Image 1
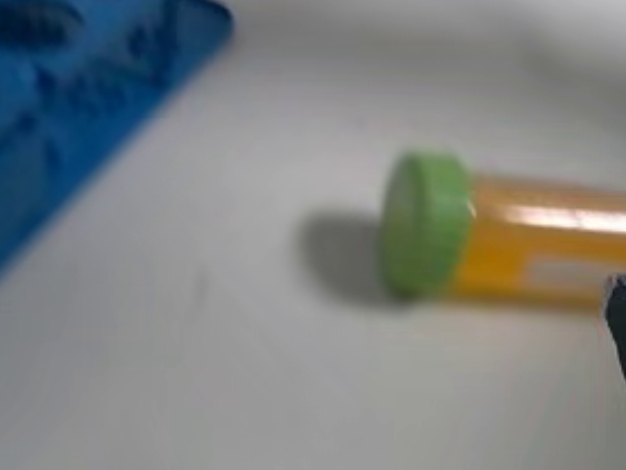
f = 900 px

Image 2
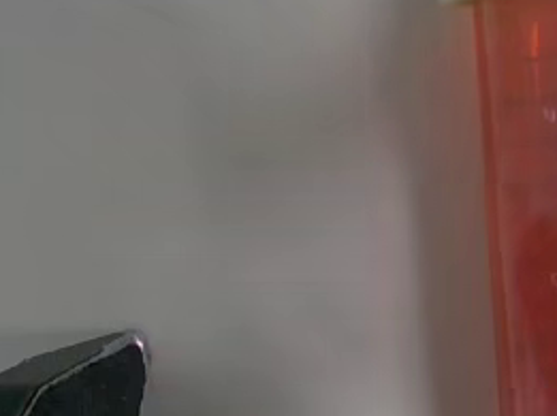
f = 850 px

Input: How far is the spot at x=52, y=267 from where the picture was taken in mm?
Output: about 102 mm
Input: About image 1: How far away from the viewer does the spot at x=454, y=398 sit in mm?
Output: about 203 mm
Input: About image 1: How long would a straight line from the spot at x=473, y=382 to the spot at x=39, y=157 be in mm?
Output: about 112 mm
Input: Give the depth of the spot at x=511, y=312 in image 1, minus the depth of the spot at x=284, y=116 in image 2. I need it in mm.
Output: 131 mm
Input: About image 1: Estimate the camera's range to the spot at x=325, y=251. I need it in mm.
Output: about 231 mm
